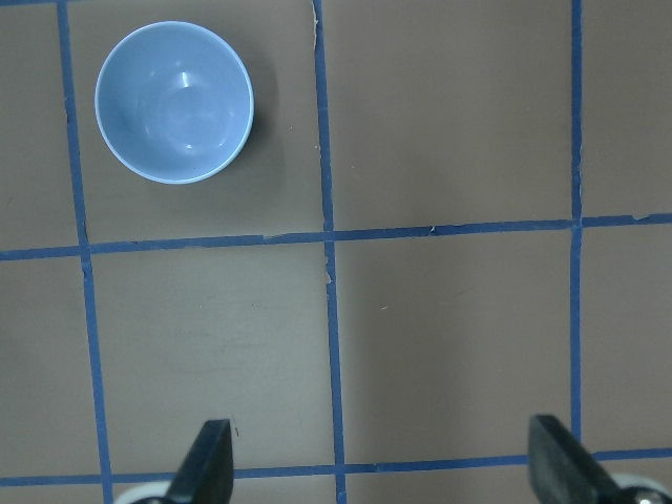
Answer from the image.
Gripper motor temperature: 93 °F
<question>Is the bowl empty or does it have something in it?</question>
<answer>It is empty.</answer>
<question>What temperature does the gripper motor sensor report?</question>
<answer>93 °F</answer>
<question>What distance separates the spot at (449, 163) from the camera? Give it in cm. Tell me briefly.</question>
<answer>Approximately 47.0 cm.</answer>
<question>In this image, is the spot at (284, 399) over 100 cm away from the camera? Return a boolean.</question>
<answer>false</answer>
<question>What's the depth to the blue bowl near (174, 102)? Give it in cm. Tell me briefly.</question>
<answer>Close to 45.7 cm.</answer>
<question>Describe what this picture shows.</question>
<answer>A light blue bowl sits in one square of a blue grid on a brown surface, with parts of a dark gripper at the bottom edge.</answer>
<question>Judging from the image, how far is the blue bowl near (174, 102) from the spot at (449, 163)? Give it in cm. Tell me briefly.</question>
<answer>26.7 cm</answer>
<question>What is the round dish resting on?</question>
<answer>It is resting on a brown surface marked with a grid of blue lines.</answer>
